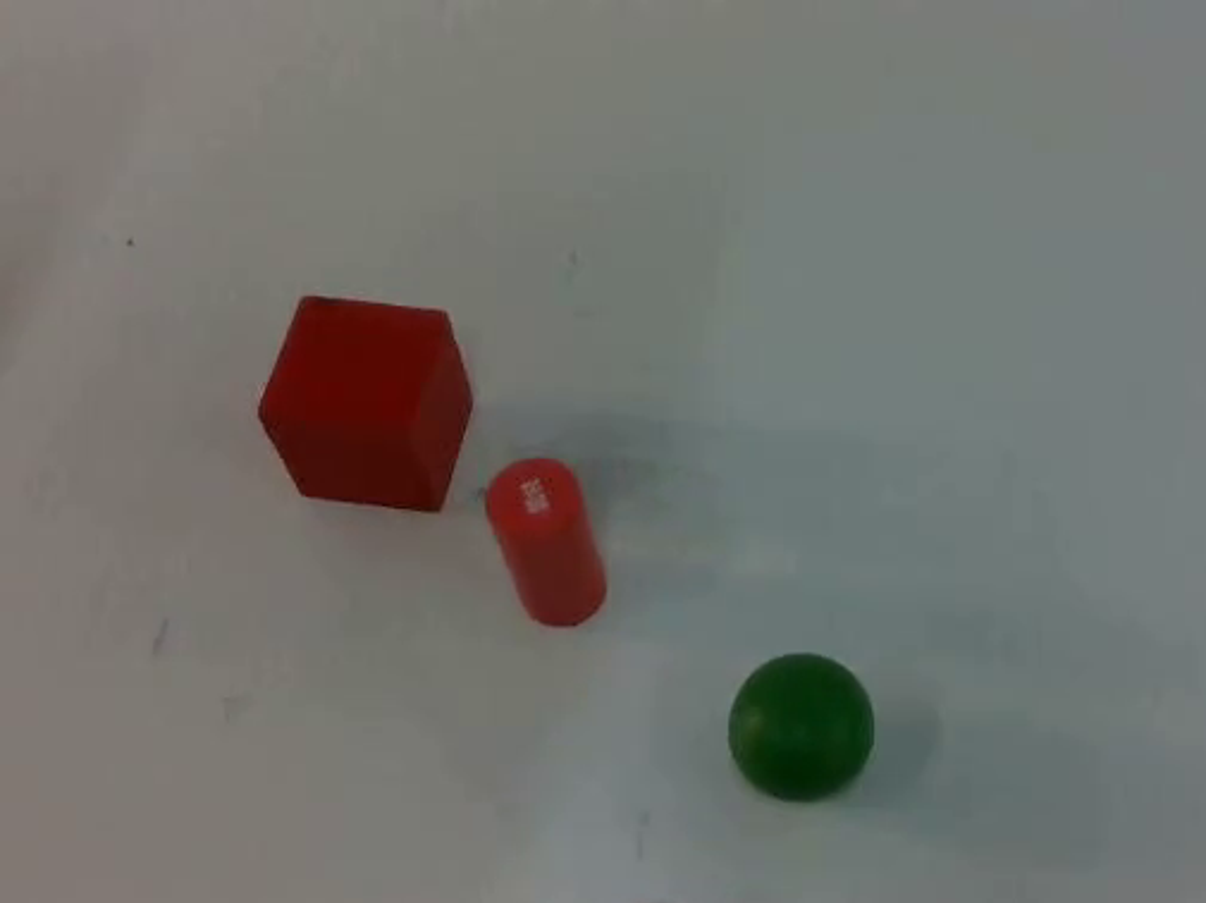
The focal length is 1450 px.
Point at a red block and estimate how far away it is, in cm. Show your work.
Position in the image: (368, 395)
Edges: (265, 391), (469, 415)
Size in the image = √((469 − 265)² + (415 − 391)²) = 205 px
Real size ≈ 6.8 cm
Depth = focal length × real size / size in the image = 1450 × 6.8 / 205 = 48.1 cm
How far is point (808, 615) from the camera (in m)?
0.463
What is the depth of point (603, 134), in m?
0.565
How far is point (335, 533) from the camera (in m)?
0.485
